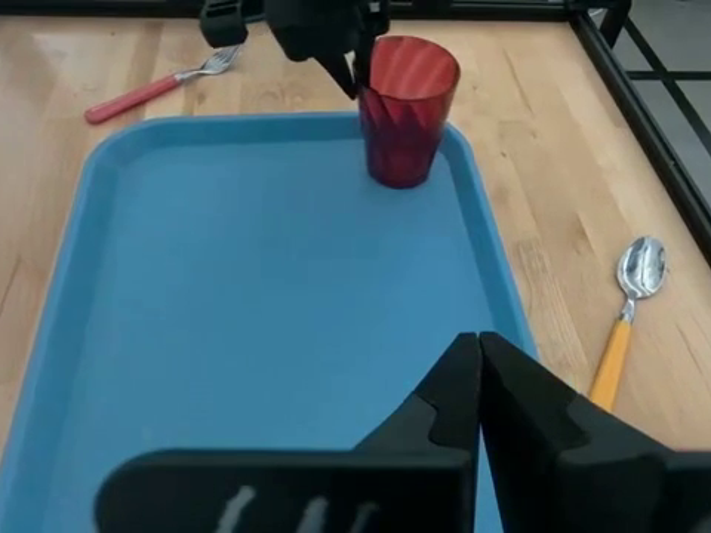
- how much sideways and how much vertical for the gripper to target the dark red cup
No need to be exact.
- Move 3 centimeters left and 4 centimeters up to align with the dark red cup.
- Determine the axial distance between the fingertips and the dark red cup. No need to be exact.
- Estimated 29 centimeters.
